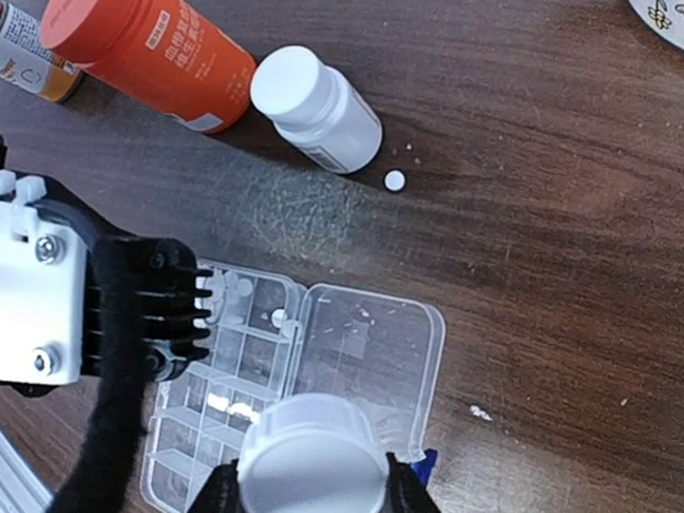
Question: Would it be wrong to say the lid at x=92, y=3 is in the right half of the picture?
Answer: yes

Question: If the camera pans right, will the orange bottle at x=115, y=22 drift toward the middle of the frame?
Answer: no

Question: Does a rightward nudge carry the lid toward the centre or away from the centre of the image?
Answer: toward the centre

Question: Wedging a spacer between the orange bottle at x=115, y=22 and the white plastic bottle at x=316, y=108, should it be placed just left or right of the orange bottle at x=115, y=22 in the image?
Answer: right

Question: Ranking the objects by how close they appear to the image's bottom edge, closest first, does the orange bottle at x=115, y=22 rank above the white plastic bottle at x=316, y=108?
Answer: no

